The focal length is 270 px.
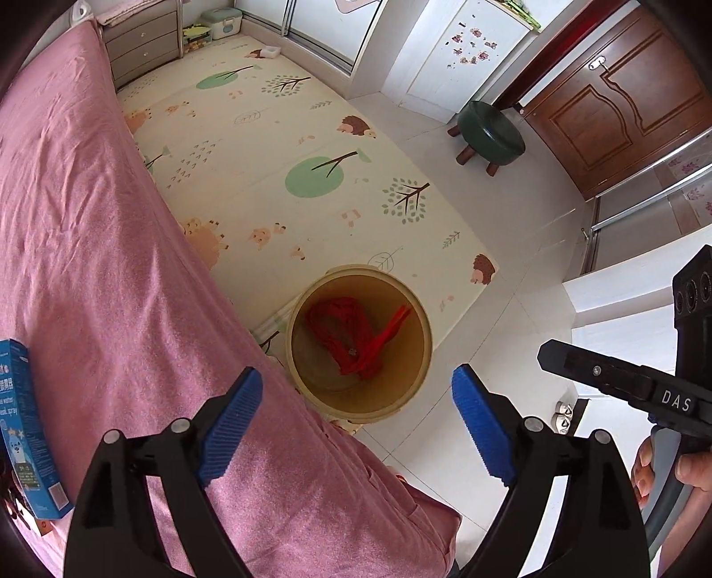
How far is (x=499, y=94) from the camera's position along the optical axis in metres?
1.08

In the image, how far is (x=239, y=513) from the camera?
0.16 m

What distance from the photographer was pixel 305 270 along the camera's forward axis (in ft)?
2.52

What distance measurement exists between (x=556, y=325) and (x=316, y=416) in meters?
1.27

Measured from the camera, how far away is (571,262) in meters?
1.24

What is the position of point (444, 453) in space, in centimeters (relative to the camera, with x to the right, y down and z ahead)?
(29.3, 52.3, 78.3)

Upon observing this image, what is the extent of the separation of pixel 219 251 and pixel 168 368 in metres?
0.60

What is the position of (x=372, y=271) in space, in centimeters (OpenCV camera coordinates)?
(2.8, -5.0, 52.2)

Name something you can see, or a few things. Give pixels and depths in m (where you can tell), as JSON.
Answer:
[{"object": "wooden door", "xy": [623, 98]}, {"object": "nightstand", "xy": [142, 40]}, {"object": "blue box", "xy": [26, 427]}, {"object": "pink bed", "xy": [89, 266]}, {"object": "patterned play mat", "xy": [289, 155], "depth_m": 0.835}, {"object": "crumpled red plastic bag", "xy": [342, 329], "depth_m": 0.714}]

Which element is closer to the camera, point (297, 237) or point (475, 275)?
point (297, 237)

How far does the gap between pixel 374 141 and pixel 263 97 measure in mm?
510

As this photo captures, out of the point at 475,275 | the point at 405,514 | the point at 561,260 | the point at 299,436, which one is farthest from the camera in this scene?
the point at 561,260

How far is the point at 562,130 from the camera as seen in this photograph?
4.611 feet

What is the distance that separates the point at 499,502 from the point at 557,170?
220.0 cm

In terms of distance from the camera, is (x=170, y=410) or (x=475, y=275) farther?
(x=475, y=275)

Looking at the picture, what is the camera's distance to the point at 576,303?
1.15 meters

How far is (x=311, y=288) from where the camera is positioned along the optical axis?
484 mm

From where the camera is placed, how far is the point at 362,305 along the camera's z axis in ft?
2.30
